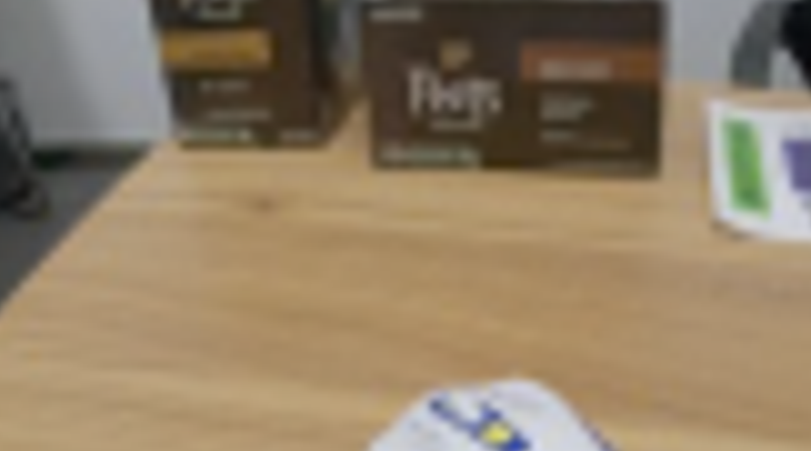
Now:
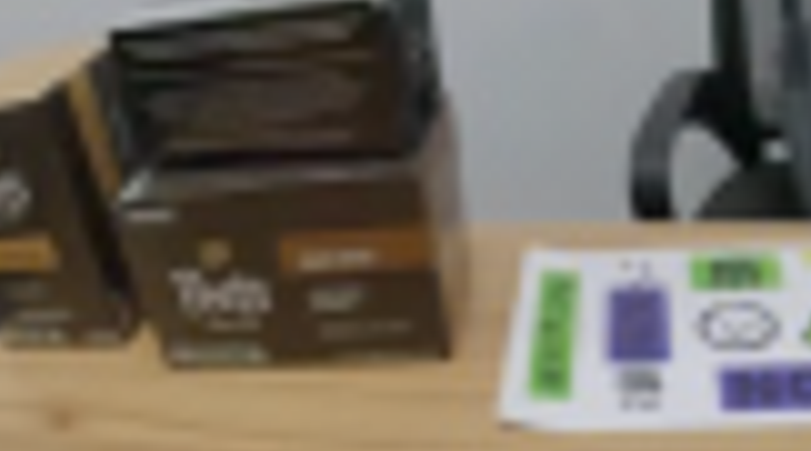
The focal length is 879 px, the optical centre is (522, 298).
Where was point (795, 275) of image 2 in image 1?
out of view
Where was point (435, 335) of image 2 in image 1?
[648, 152]
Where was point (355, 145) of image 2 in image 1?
out of view
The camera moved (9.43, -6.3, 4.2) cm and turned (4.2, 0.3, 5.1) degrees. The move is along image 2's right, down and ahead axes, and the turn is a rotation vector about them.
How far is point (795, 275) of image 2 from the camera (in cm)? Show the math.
Match in image 1: out of view, so can't triangulate
Depth by eye ≈ 43.6 cm
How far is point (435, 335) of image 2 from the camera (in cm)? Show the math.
Match in image 1: (648, 152)
Lens distortion: small
Without the rotation = (648, 152) rotated by (-4.2, -0.3, -5.1) degrees = (632, 207)
Disparity in x = 632 - 435 = 197 px
Pixels from centre = 632 - 522 = 110 px
Depth = (focal length · move right - pixels from centre · move ahead) / disparity = (879 · 9.43 - 110 · 4.2) / 197 = (8288.97 - 462) / 197 = 7826.97 / 197 = 39.7 cm
